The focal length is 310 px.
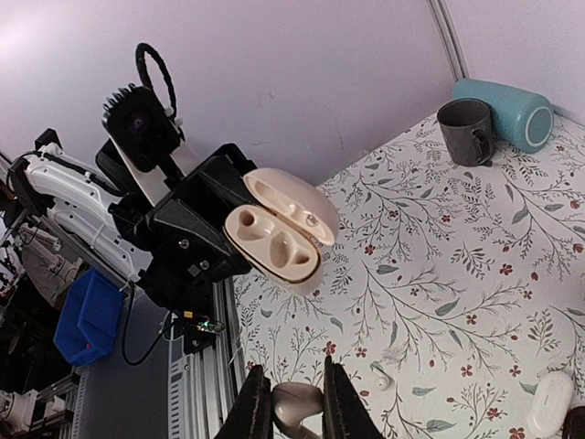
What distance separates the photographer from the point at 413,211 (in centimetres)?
47.1

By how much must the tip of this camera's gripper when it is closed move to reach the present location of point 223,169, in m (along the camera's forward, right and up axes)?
(0.105, -0.047, 0.084)

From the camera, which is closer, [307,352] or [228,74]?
[307,352]

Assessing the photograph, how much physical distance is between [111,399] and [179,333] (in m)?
0.235

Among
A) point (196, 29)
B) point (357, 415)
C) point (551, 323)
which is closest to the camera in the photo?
point (357, 415)

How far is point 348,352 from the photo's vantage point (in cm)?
36.7

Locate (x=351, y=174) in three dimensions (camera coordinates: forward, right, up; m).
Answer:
(0.627, 0.119, 0.089)

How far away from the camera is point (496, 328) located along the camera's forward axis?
283 mm

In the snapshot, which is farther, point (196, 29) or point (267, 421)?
point (196, 29)

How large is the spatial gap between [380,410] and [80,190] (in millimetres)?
442

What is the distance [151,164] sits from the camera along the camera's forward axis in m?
0.187

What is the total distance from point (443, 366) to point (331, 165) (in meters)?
0.526

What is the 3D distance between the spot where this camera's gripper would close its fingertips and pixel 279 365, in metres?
0.346

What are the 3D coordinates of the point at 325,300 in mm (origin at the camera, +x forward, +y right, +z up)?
(445, 47, -121)

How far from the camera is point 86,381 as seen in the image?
0.597 meters

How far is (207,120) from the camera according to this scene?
1.991 feet

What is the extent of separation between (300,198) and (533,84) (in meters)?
0.613

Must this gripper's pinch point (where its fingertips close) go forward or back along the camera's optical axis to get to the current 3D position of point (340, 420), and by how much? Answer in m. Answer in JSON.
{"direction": "back", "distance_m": 0.032}

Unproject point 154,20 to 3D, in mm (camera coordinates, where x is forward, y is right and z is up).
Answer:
(470, -263, 374)

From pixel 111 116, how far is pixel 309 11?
529mm

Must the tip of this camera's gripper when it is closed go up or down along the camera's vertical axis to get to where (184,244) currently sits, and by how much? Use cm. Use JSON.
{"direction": "up", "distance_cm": 3.5}

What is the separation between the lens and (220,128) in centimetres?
62.2

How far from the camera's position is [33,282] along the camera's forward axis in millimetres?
1215

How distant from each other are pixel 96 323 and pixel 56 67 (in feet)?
1.908

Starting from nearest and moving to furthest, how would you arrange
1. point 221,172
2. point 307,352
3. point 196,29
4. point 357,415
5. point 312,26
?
1. point 357,415
2. point 221,172
3. point 307,352
4. point 196,29
5. point 312,26

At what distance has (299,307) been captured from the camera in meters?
0.460

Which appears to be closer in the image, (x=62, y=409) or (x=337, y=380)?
(x=337, y=380)
